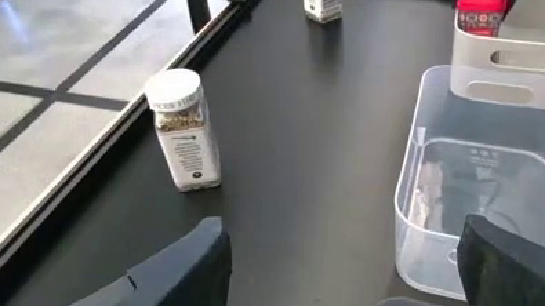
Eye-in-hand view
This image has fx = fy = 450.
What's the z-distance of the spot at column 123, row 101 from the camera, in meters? 2.209 meters
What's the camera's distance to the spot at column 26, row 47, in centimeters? 272.9 centimeters
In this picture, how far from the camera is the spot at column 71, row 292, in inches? 14.9 inches
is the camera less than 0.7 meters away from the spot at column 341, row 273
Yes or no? yes
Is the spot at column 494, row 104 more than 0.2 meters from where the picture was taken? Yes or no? yes
